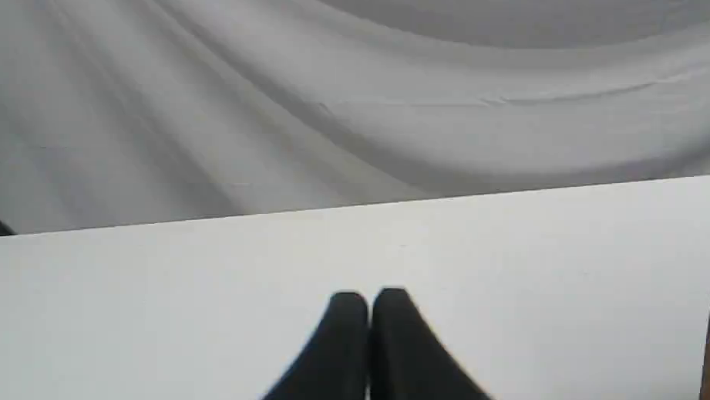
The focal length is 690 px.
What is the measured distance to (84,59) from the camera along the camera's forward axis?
855mm

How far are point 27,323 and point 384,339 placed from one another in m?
0.55

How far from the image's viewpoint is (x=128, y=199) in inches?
36.96

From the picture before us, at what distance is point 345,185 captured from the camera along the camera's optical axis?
3.097 ft

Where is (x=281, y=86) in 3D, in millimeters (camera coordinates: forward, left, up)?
(884, 94, 146)

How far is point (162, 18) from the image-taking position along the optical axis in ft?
2.76

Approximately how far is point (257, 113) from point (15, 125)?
304 mm

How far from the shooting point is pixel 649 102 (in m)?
0.95

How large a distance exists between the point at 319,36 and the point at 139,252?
0.36m

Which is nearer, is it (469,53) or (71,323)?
(71,323)

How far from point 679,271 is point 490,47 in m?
0.44

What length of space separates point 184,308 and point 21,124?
1.527 ft

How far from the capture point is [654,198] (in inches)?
25.95

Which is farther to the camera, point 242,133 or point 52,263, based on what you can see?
point 242,133

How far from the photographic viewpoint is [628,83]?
934mm

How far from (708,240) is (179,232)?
1.587ft

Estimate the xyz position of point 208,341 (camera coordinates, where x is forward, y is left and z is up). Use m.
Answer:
(0.514, 0.107, -0.103)

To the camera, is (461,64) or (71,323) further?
(461,64)

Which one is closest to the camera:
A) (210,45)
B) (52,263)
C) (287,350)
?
(287,350)

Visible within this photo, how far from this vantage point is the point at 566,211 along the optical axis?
650 mm

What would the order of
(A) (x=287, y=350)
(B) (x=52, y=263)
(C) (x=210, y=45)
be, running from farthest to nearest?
1. (C) (x=210, y=45)
2. (B) (x=52, y=263)
3. (A) (x=287, y=350)

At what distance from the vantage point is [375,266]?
59.1 centimetres

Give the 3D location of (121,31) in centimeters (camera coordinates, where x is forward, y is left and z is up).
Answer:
(84.5, 28.5, 20.6)
